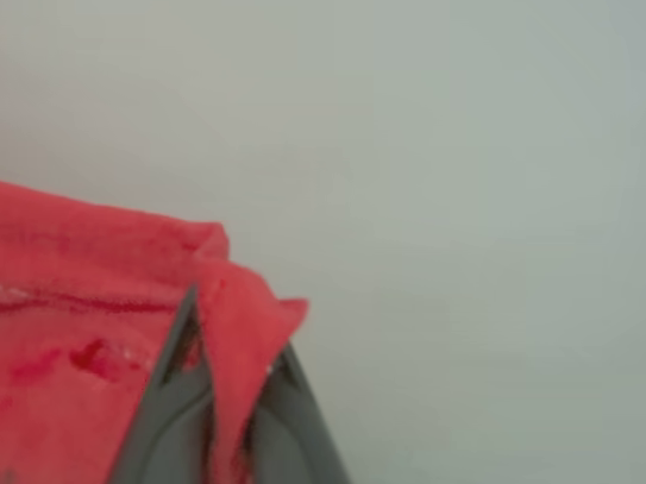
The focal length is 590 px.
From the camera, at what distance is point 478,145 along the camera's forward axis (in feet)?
0.863

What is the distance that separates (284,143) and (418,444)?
0.235m

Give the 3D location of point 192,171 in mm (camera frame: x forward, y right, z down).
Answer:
(263, -60, -33)

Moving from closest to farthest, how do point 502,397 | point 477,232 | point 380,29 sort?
point 380,29 < point 477,232 < point 502,397

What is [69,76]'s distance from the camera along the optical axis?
234mm

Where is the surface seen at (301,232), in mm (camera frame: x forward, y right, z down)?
(286, -11, -5)

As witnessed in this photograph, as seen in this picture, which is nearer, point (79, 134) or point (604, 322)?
point (79, 134)

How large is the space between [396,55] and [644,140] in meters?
0.111

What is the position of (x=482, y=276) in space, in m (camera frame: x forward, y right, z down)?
(0.306, 0.077, 0.017)

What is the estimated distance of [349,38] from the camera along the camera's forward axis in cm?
23.3

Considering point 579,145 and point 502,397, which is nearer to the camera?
point 579,145

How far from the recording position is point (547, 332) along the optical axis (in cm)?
33.1

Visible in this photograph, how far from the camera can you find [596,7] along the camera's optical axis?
0.231 metres

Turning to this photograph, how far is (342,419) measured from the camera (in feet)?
1.227

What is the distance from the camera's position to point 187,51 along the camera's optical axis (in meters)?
0.231

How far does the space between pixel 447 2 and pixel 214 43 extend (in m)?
0.088

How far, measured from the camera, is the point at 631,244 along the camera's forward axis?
0.972 ft

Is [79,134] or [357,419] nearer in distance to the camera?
[79,134]

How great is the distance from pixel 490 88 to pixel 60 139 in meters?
0.184

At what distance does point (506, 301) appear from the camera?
316 mm

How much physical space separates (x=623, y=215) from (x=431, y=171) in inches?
3.57

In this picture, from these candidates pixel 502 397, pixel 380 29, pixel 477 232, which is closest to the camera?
pixel 380 29

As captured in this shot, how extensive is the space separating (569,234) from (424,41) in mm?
119
